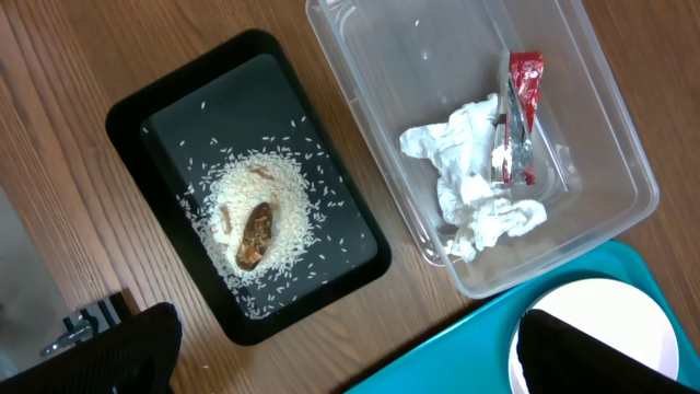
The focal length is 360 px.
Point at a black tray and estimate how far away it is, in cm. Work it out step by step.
Pixel: (350, 252)
Opposite edges: (181, 67), (316, 310)
Size in the image = √((316 − 181)² + (310 − 67)²) = 278 px
Real size ≈ 28.2 cm
Depth = focal length × real size ÷ size in the image = 360 × 28.2 ÷ 278 = 36.5 cm
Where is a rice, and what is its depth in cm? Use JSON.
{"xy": [286, 203], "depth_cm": 37.8}
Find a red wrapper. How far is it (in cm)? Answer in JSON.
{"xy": [520, 109], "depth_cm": 33.3}
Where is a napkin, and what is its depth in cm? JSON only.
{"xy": [470, 186], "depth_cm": 33.7}
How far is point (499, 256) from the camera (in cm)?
39.2
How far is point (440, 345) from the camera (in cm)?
39.8
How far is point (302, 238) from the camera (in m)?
0.383
